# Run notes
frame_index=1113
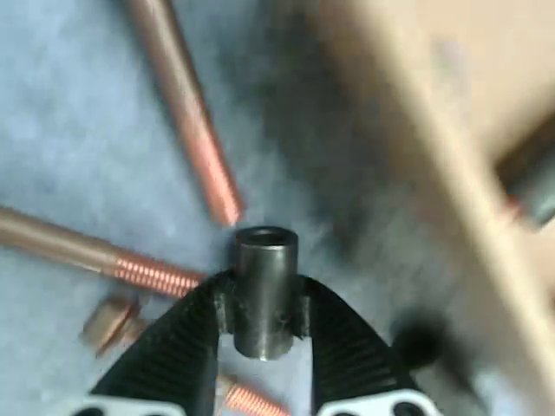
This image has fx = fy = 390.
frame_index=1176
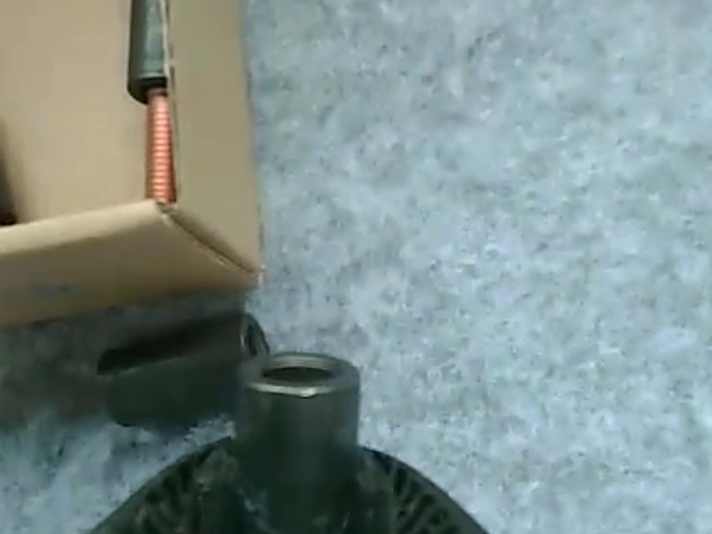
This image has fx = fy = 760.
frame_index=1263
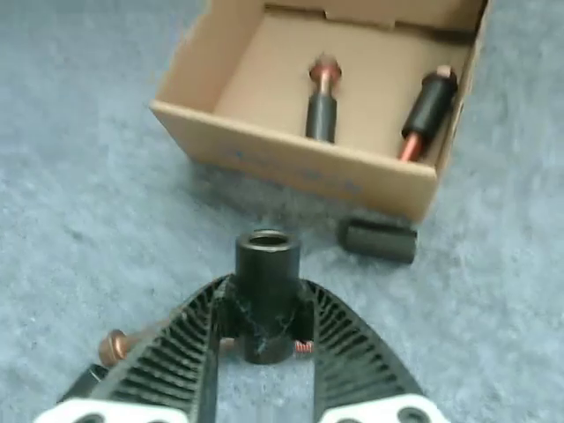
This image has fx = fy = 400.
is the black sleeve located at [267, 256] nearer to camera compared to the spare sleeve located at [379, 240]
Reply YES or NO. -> YES
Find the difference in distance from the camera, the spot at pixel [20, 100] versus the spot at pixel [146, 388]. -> The gap is 23.0cm.
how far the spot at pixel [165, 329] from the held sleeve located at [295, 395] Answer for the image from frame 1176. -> 8.5cm
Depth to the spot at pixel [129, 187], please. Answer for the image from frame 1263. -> The camera is 26.0cm from the spot at pixel [129, 187].
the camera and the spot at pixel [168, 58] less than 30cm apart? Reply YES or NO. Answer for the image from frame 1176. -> YES
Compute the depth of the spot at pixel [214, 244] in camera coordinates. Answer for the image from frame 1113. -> The depth is 11.3cm.
